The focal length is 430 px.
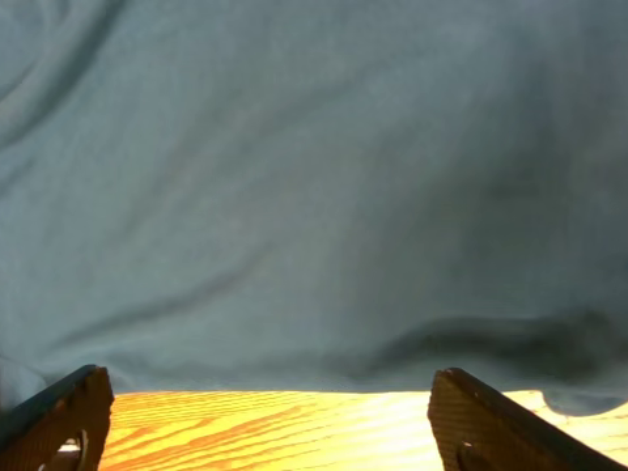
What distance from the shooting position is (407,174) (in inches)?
8.89

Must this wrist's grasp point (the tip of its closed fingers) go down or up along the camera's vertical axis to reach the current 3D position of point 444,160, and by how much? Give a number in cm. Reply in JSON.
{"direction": "up", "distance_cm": 7.2}

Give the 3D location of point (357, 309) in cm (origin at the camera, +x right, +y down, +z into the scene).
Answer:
(2.5, 4.4, 25.7)

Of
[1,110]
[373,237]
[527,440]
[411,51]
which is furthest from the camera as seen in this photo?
[1,110]

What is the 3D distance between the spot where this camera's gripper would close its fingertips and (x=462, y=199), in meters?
0.161

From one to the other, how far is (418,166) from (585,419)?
0.161 m

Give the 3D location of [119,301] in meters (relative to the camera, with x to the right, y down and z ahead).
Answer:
(-0.150, 0.051, 0.314)

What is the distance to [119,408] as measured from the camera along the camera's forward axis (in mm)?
358

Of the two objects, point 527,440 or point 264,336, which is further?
point 264,336

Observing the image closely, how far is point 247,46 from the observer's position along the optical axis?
0.750ft

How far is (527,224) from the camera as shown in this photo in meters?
0.216

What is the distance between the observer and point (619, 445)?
0.238m

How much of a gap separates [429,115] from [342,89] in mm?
46

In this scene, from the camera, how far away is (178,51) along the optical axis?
0.789 ft

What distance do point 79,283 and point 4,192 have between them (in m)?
0.097

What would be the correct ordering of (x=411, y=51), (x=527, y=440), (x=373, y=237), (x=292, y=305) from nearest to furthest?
1. (x=527, y=440)
2. (x=411, y=51)
3. (x=373, y=237)
4. (x=292, y=305)

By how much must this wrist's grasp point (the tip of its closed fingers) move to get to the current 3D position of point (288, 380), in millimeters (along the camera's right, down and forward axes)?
(-8, 64, 194)

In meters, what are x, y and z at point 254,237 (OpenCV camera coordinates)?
(-0.037, 0.001, 0.263)

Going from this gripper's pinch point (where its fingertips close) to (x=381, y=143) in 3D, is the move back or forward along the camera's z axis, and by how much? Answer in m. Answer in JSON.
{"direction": "forward", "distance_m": 0.130}

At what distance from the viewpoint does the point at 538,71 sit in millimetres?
196

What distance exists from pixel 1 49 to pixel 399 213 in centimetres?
29.7

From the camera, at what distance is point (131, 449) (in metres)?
0.370

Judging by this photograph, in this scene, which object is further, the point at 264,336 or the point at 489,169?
the point at 264,336

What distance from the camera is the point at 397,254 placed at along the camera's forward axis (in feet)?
0.787

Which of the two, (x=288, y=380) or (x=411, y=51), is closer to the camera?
(x=411, y=51)

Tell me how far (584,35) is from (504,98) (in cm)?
3.6

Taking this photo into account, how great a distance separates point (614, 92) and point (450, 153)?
0.221 ft
